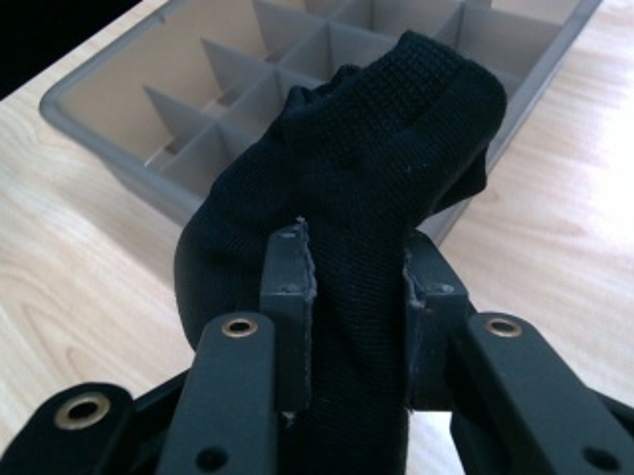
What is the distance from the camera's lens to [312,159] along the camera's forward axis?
0.284 ft

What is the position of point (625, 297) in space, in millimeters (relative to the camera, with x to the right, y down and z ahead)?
(159, 31, 224)

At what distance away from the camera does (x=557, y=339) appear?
0.217 metres

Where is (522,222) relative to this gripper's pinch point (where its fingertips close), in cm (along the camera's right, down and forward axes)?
(11.3, -1.5, 14.2)

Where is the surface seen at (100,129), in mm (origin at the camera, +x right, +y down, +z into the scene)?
(-142, -71, 278)

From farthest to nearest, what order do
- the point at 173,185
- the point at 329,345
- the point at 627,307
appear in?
the point at 627,307, the point at 173,185, the point at 329,345

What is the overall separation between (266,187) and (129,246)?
221mm

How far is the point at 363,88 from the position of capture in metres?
0.082

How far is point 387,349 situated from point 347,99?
0.048 metres

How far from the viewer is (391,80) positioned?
0.082 meters

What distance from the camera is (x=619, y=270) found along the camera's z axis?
232mm

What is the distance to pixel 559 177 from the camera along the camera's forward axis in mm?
268

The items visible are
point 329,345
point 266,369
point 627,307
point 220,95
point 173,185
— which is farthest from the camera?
point 220,95

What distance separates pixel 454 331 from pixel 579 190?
0.235 meters

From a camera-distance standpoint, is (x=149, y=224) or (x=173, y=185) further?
(x=149, y=224)

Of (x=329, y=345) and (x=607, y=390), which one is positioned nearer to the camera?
(x=329, y=345)

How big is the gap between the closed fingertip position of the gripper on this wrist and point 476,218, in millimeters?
173

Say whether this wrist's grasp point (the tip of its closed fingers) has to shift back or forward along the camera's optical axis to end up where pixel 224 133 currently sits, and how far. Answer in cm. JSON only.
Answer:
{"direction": "forward", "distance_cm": 15.3}

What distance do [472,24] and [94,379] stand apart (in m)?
0.332

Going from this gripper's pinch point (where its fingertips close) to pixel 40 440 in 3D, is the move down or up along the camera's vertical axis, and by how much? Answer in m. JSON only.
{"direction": "down", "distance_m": 0.018}

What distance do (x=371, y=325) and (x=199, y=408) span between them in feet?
0.124

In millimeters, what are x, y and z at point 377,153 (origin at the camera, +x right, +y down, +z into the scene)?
(12, -16, 83)

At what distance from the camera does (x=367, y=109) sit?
3.26 inches

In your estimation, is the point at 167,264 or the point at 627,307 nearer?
the point at 627,307

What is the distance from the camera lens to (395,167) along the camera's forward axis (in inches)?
3.24

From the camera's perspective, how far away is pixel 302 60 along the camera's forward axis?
29.8 cm

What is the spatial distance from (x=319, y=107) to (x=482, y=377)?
0.056m
